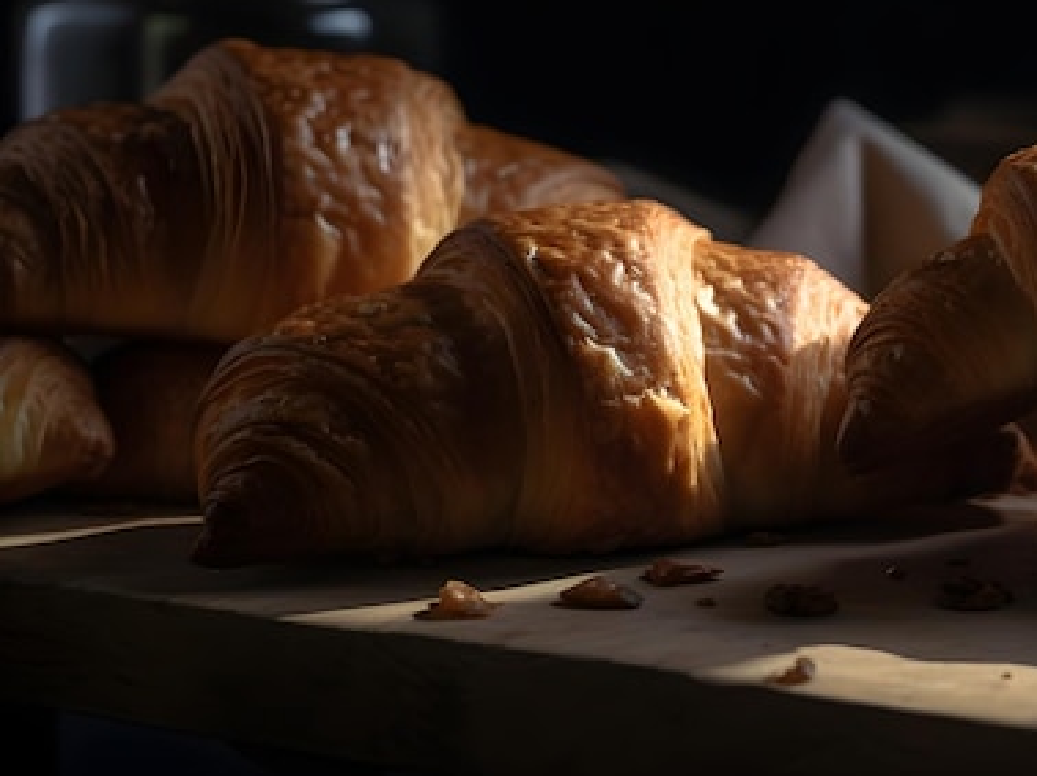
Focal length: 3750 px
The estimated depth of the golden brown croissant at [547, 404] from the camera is 66 cm.
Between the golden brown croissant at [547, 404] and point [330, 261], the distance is 8 cm.
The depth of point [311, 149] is 72 cm.
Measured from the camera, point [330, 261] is 72 cm away.
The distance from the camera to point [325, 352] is 66 cm.
